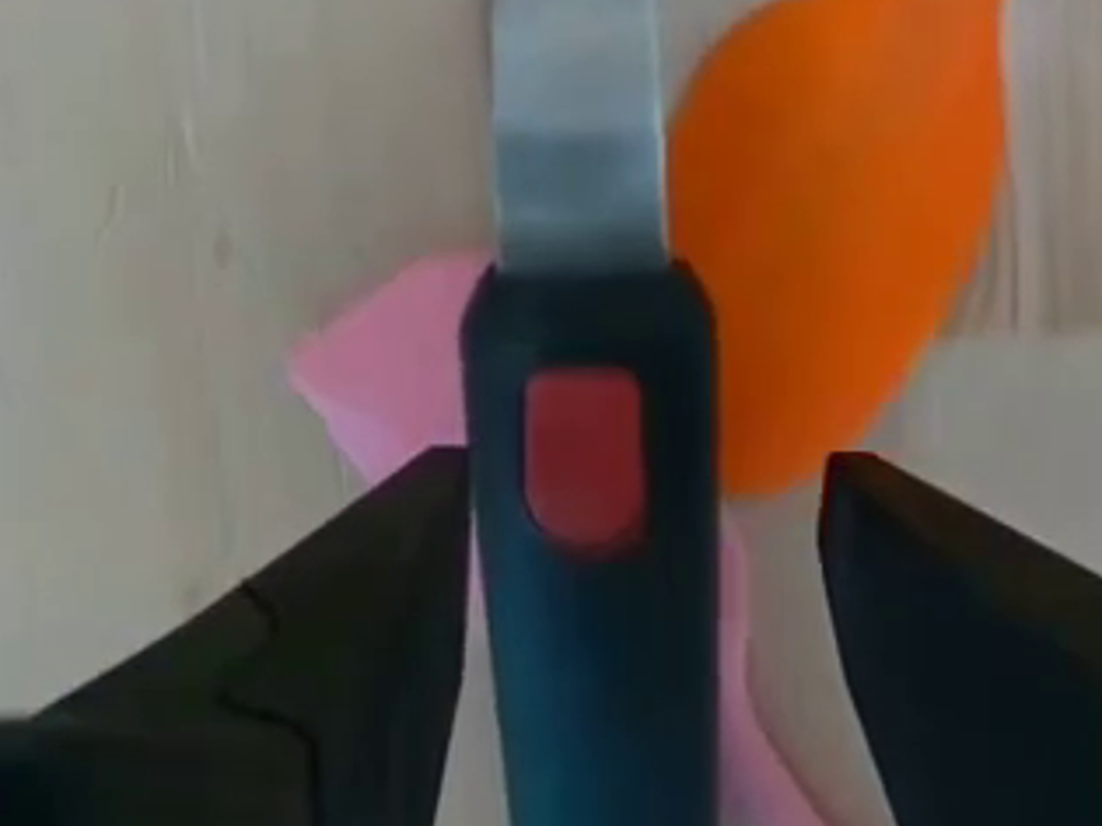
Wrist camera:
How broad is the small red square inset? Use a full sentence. Width-wise, the small red square inset comes in at 1.2 centimeters.
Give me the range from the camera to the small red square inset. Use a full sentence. The scene depth at the small red square inset is 11.3 centimeters.
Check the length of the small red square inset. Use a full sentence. Physically, the small red square inset is about 1.9 centimeters in length.
